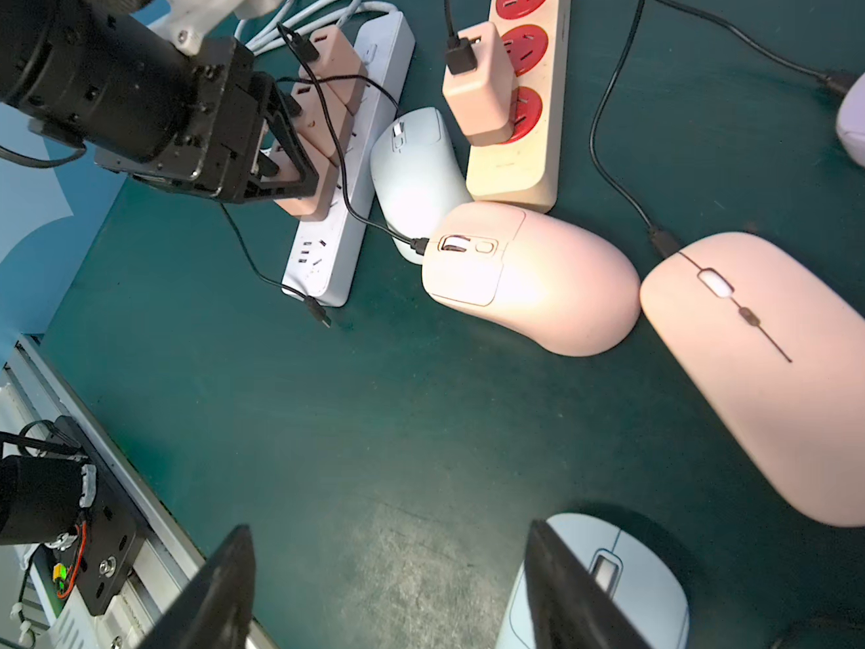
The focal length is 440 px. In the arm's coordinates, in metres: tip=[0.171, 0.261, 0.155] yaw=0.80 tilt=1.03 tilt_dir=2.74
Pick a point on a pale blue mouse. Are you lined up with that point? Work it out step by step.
Pale blue mouse: pixel (637, 589)
Going straight down, the gripper lands at: (539, 556)
Gap right in the image ≈ 0.040 m
Gap up in the image ≈ -0.010 m
Image right, in the arm's axes = (cos(yaw), sin(yaw)) = (cos(0.80), sin(0.80)) = (0.697, 0.717)
Image up, in the arm's axes = (-sin(yaw), cos(yaw)) = (-0.717, 0.697)
Move = gap right × image right + gap up × image up = 0.040 × (0.697, 0.717) + (-0.010) × (-0.717, 0.697) = (0.035, 0.022) m
Target = tip + move = (0.171, 0.261) + (0.035, 0.022) = (0.206, 0.283) m
Distance to move = √(0.035² + 0.022²) = 0.041 m
Lined up (within 0.02 m)? 0.041 ≥ 0.02, so no
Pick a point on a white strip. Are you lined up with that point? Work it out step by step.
White strip: pixel (330, 255)
Going straight down, the gripper lands at: (539, 556)
Gap right in the image ≈ -0.108 m
Gap up in the image ≈ 0.175 m
Image right, in the arm's axes = (cos(yaw), sin(yaw)) = (cos(0.80), sin(0.80)) = (0.697, 0.717)
Image up, in the arm's axes = (-sin(yaw), cos(yaw)) = (-0.717, 0.697)
Move = gap right × image right + gap up × image up = -0.108 × (0.697, 0.717) + 0.175 × (-0.717, 0.697) = (-0.201, 0.045) m
Target = tip + move = (0.171, 0.261) + (-0.201, 0.045) = (-0.030, 0.306) m
Distance to move = √((-0.201)² + 0.045²) = 0.206 m
Lined up (within 0.02 m)? 0.206 ≥ 0.02, so no
